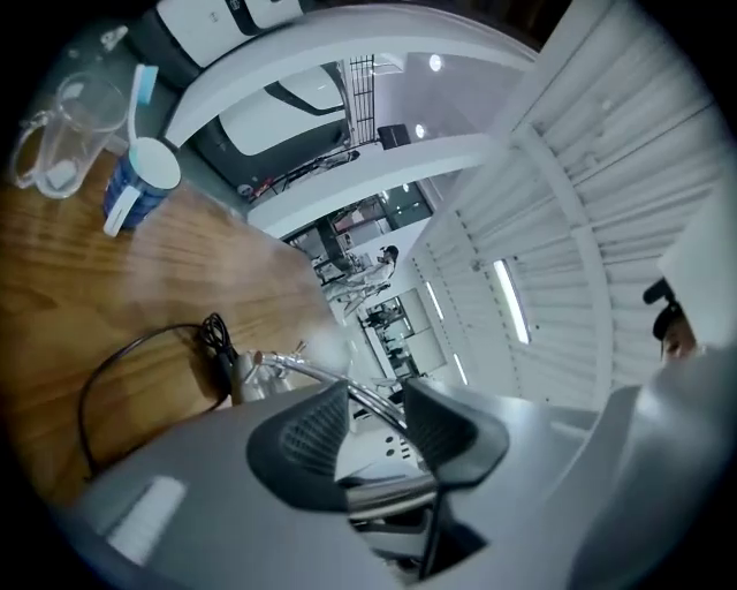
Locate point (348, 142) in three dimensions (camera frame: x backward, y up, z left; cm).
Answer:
(-122.9, 135.0, 20.9)

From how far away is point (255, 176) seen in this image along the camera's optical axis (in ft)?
3.356

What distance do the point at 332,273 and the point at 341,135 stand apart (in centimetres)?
190.7

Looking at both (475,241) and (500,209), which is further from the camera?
(475,241)

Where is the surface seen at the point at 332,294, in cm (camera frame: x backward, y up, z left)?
(-249.7, 1.2, 58.3)

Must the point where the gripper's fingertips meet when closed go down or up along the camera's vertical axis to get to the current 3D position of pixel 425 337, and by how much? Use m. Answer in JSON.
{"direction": "down", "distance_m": 0.947}

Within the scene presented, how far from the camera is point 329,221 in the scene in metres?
1.707

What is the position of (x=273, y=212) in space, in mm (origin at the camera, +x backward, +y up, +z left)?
(-1131, 623, 741)

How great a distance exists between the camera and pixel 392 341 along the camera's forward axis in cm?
403.1

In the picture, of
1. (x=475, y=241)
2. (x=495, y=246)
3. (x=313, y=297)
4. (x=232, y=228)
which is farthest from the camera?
(x=475, y=241)

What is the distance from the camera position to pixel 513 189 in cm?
144.4

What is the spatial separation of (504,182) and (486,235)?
854 millimetres

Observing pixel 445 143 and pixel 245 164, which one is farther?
pixel 445 143

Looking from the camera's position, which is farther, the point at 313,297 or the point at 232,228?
the point at 313,297

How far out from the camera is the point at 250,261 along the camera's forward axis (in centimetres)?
36.0

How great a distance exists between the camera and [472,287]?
3.077m

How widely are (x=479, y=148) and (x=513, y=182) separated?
0.679m

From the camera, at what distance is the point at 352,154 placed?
265.7 cm

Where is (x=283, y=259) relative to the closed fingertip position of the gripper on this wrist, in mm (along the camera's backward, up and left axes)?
(-443, 175, 311)

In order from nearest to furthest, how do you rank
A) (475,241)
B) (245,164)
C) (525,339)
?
(245,164) < (525,339) < (475,241)

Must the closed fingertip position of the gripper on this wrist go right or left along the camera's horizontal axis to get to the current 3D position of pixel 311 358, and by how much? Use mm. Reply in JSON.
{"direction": "left", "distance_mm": 180}

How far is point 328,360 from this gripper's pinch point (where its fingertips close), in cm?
52.5

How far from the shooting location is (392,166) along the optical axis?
1116mm

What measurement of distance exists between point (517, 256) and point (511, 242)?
0.191m

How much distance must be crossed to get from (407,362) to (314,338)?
390.7cm

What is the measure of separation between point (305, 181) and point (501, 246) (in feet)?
8.016

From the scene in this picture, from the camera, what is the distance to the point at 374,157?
112.1 centimetres
